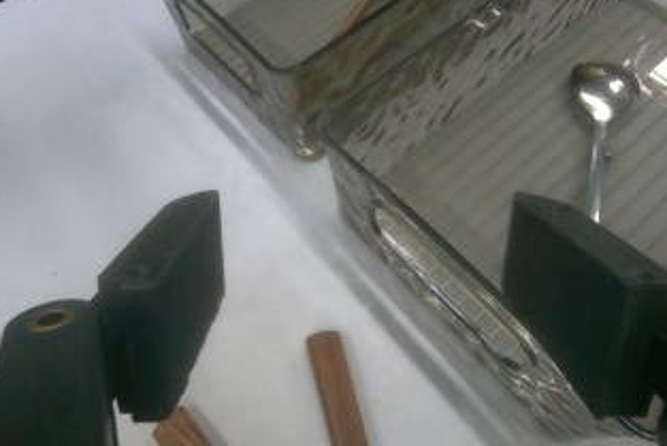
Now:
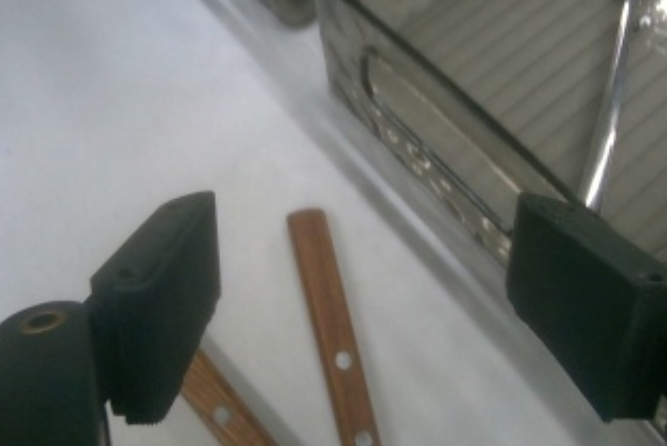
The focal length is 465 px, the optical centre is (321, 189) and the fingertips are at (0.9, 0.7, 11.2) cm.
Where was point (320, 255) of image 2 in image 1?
[337, 374]
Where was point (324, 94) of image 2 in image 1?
[337, 222]
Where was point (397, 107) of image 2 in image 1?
[398, 243]
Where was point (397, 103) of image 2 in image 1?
[398, 240]
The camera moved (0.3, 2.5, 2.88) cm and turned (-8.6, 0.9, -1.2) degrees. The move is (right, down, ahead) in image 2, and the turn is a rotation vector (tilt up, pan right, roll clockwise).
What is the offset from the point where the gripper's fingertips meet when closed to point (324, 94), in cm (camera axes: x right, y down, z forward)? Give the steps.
Match in image 1: (337, 222)
Lens distortion: small
Without the rotation = (337, 222) rotated by (8.6, -0.9, 1.2) degrees = (330, 152)
Disparity in y = 152 - 94 = 58 px
Pixels from centre = 152 - 189 = -37 px
Depth = (focal length * move down - pixels from centre * move ahead) / disparity = (465 * 2.5 - (-37) * 2.88) / 58 = (1162.5 - (-106.56)) / 58 = 1269.06 / 58 = 21.9 cm
Right of the camera = (x - centre x) * depth / focal length = (324 - 321) * 21.9 / 465 = 0.1 cm
Down from the camera = (y - centre y) * depth / focal length = (94 - 189) * 21.9 / 465 = -4.5 cm
Offset = (right, down, depth) - fingertips = (0.1, -4.5, 21.9) - (0.9, 0.7, 11.2) = (-0.8, -5.2, 10.7) cm
Between the fingers? no
